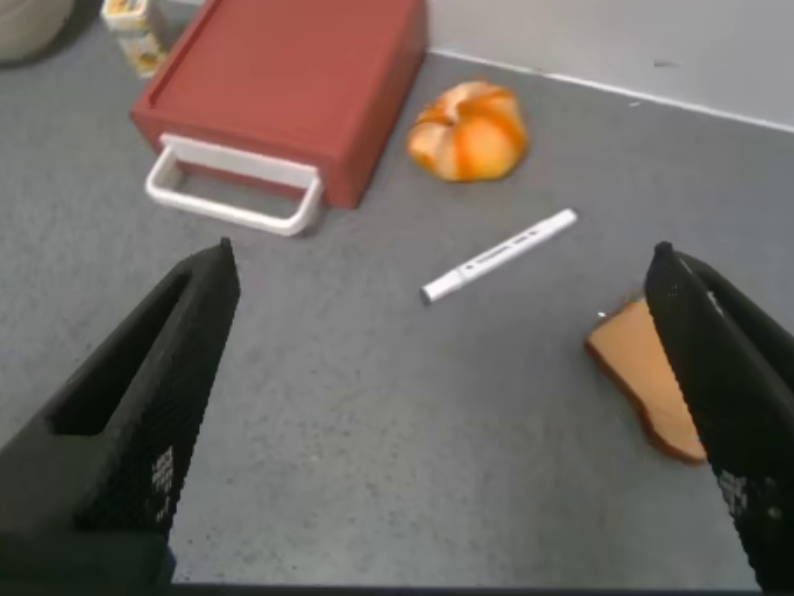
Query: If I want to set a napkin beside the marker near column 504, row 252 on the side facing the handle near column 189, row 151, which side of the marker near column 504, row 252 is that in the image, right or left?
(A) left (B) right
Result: A
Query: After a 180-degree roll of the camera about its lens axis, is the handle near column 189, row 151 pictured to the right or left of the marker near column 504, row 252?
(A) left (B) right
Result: B
